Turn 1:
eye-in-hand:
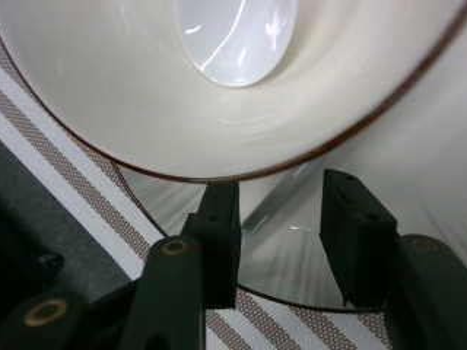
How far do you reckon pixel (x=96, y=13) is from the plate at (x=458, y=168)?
5.3 in
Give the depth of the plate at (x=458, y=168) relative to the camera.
4.3 in
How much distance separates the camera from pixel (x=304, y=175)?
5.3 in
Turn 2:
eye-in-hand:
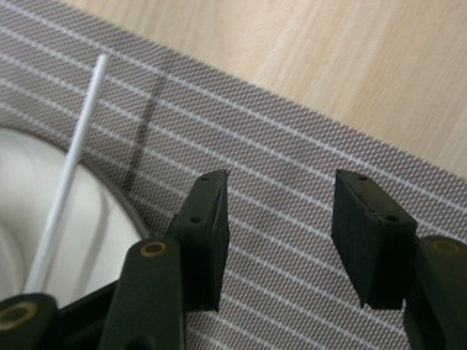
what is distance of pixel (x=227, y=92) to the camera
6.0 in
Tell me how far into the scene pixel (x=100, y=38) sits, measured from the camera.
6.5 in
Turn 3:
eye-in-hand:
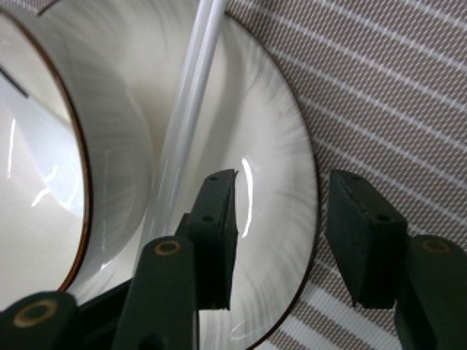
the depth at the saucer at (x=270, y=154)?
5.6 in
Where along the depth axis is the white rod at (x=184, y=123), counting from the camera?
6.0 in
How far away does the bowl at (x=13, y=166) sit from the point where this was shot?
6.7 in
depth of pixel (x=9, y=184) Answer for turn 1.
38.4 in
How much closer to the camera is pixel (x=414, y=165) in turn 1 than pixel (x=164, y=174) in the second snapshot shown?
1.9 in
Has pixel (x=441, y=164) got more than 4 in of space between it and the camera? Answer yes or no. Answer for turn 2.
yes
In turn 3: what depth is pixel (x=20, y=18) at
4.0 in
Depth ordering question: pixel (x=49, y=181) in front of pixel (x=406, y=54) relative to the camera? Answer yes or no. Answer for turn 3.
no
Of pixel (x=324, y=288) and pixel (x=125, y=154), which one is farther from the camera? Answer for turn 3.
pixel (x=324, y=288)
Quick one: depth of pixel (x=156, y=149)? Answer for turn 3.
6.5 in
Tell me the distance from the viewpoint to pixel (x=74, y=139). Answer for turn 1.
7.0 in
